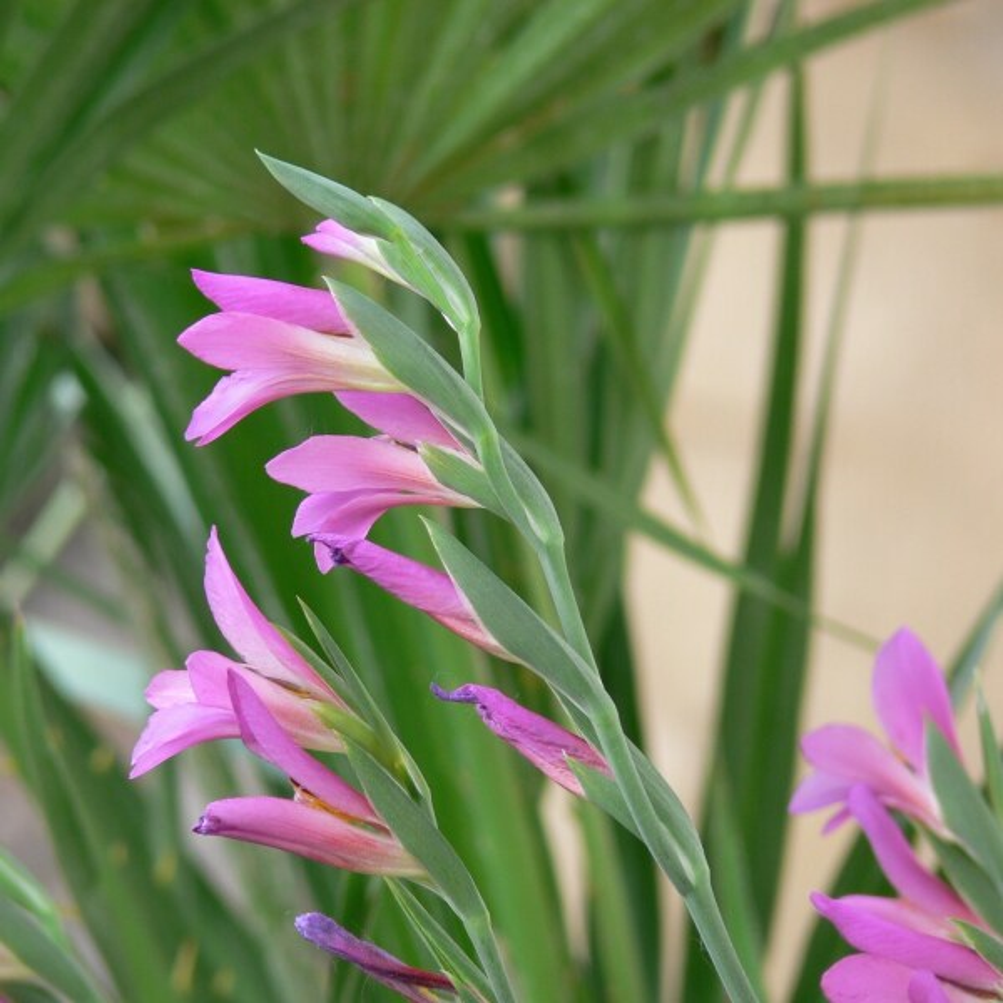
Operator: What is the depth value of the green leaf at 514,621?
A) 0.359 metres
B) 0.584 metres
Robot: A) 0.359 metres
Operator: What's the range from the camera to the pink petal at 306,834?
A) 0.390 metres
B) 0.198 metres
Robot: A) 0.390 metres
Operator: Looking at this photo, what's the depth of point 343,447?
A) 0.199 metres
B) 0.392 metres
Robot: B) 0.392 metres
Operator: the depth at point 381,221?
A) 0.814 metres
B) 1.789 metres
C) 0.370 metres
Robot: C) 0.370 metres
Operator: What's the depth of point 348,209 in this frame?
A) 0.371 metres
B) 0.238 metres
Robot: A) 0.371 metres
Operator: Estimate depth: point 318,829.
A) 0.392 metres
B) 0.247 metres
C) 0.983 metres
D) 0.620 metres
Robot: A) 0.392 metres
Operator: How far does the green leaf at 514,621 sit from point 348,209?
A) 0.035 metres
B) 0.072 metres
Robot: B) 0.072 metres
